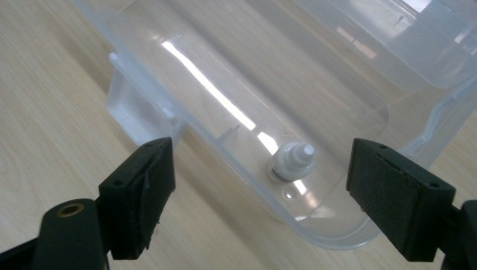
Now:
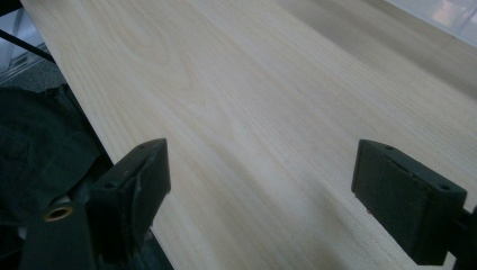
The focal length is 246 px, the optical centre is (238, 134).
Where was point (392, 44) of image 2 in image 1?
[184, 171]
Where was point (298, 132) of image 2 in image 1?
hidden
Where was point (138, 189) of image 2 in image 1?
on the gripper
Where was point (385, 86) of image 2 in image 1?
[172, 208]
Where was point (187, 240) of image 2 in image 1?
out of view
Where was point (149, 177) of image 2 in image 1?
on the gripper
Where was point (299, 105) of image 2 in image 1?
hidden
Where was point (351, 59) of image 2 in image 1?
hidden
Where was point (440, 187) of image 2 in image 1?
on the gripper
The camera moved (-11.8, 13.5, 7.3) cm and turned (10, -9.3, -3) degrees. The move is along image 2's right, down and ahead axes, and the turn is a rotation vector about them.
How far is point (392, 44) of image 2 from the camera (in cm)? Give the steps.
Same point in image 1: (184, 171)
Lens distortion: small
Corrected for the turn = (184, 171) rotated by (-10, 9.3, 3) degrees = (220, 213)
Parallax in x = 220 − 392 = -172 px
Pixels from centre = 220 − 238 = -18 px
Depth = (focal length × move right − pixels from centre × move ahead) / parallax = (246 × (-11.8) − (-18) × 7.3) / (-172) = (-2902.8 − (-131.4)) / (-172) = -2771.4 / (-172) = 16.1 cm
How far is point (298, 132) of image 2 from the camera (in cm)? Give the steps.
Same point in image 1: hidden, so can't triangulate
Depth by eye ≈ 13.9 cm
